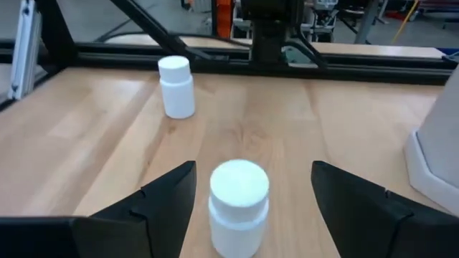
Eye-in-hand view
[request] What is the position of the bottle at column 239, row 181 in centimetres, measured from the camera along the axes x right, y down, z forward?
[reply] (0.5, 3.1, 13.9)
